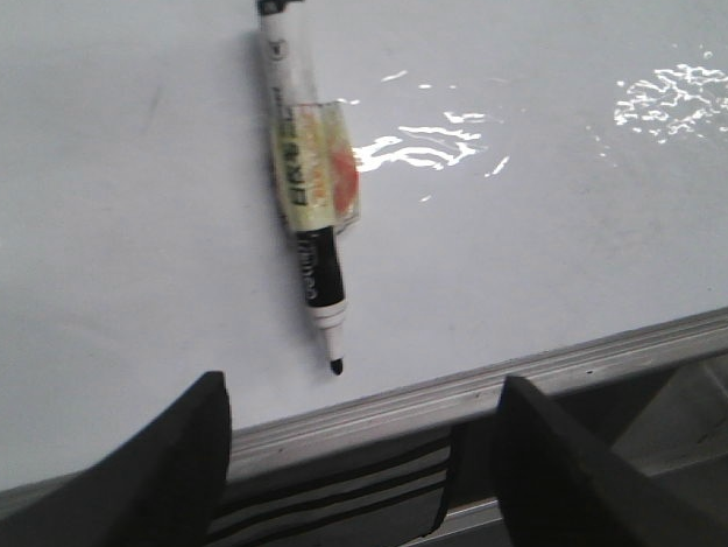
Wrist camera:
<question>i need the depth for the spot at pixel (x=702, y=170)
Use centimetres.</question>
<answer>Close to 24 cm.</answer>
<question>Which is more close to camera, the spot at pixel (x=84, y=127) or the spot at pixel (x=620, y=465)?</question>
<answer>The spot at pixel (x=620, y=465) is closer to the camera.</answer>
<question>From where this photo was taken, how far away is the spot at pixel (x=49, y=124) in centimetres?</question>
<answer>The spot at pixel (x=49, y=124) sits about 19 cm away.</answer>
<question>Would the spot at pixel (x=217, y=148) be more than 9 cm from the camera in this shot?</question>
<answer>Yes</answer>
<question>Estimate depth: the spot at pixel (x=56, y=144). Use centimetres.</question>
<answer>Approximately 19 cm.</answer>
